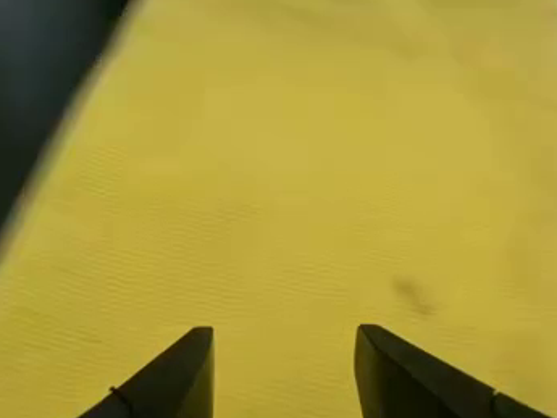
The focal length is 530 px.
Going 3 inches along the direction the fingers point: short of the cloth near <362, 142> still? -> yes
Say whether the arm needs to shift left or right to align with the cloth near <362, 142>. -> right
In the wrist-mounted camera's frame, is an up or a down shift needed to point at the cloth near <362, 142>? -> up
